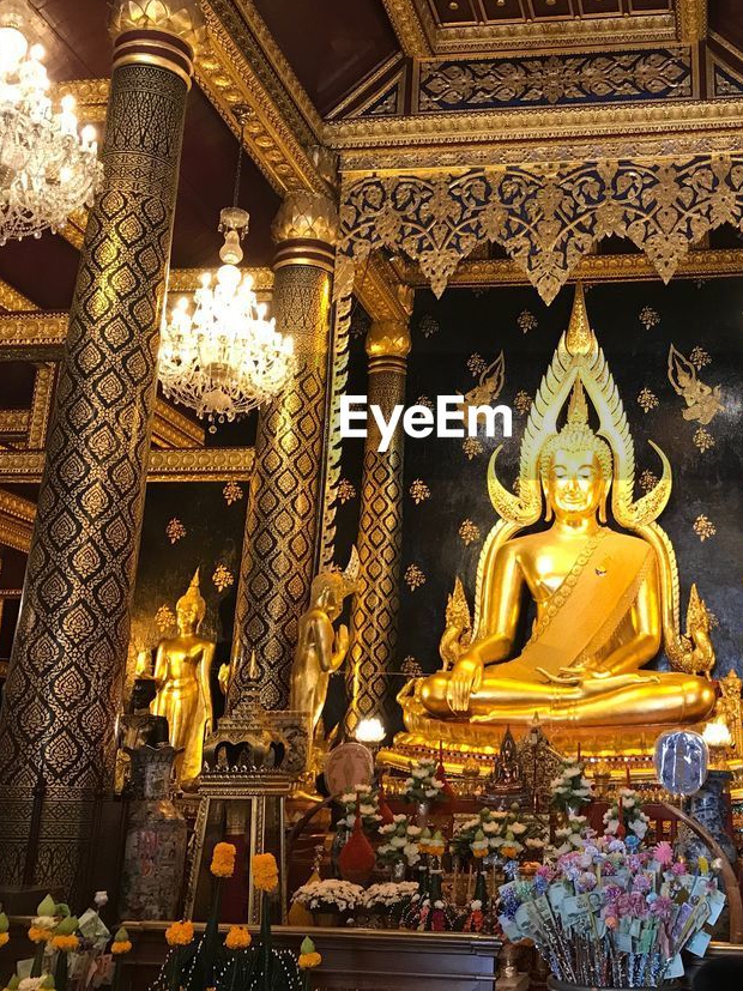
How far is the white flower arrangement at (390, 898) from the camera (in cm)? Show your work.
Edge pixels: (362, 898), (418, 892)
Actual span ≈ 20.2 cm
Span in pixels = √((418 - 362)² + (898 - 892)²) = 56 px
Focal length ≈ 1190 px
Distance = focal length · actual span / span in pixels = 1190 · 20.2 / 56 = 429.2 cm
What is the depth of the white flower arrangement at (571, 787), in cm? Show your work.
Edge pixels: (570, 760), (570, 813)
Actual span ≈ 26.1 cm
Span in pixels = 813 - 760 = 53 px
Distance = focal length · actual span / span in pixels = 1190 · 26.1 / 53 = 586.0 cm
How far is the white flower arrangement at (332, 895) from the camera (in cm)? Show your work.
Edge pixels: (293, 894), (364, 899)
Actual span ≈ 25.3 cm
Span in pixels = √((364 - 293)² + (899 - 894)²) = 71 px
Distance = focal length · actual span / span in pixels = 1190 · 25.3 / 71 = 424.0 cm
